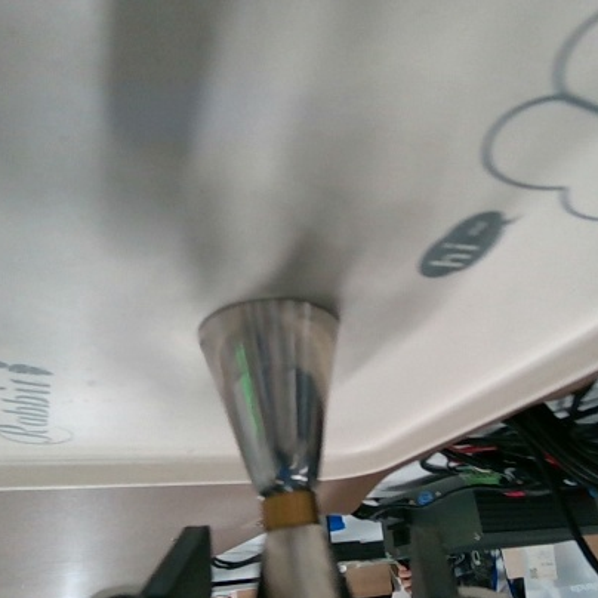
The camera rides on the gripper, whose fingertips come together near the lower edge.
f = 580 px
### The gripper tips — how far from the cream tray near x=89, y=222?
0.111 m

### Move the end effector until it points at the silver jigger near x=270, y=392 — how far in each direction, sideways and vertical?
0.009 m to the left and 0.055 m up

